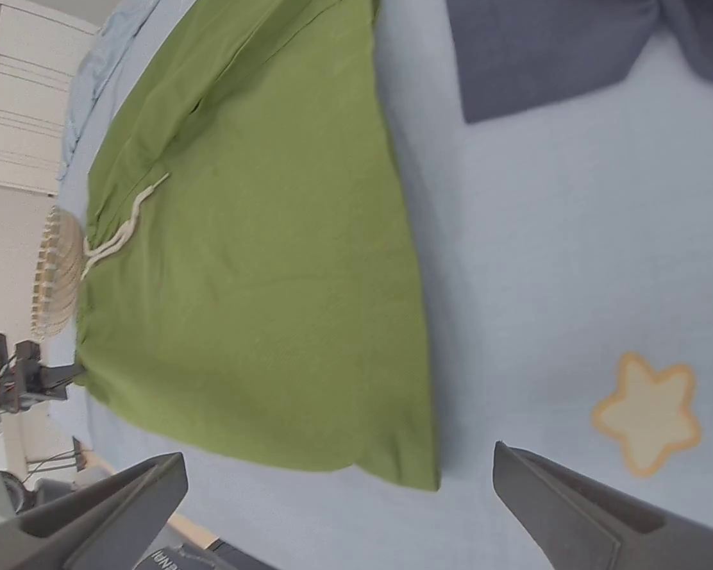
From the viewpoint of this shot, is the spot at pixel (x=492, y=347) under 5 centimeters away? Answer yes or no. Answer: No.
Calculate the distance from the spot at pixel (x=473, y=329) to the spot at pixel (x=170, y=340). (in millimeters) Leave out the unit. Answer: 240
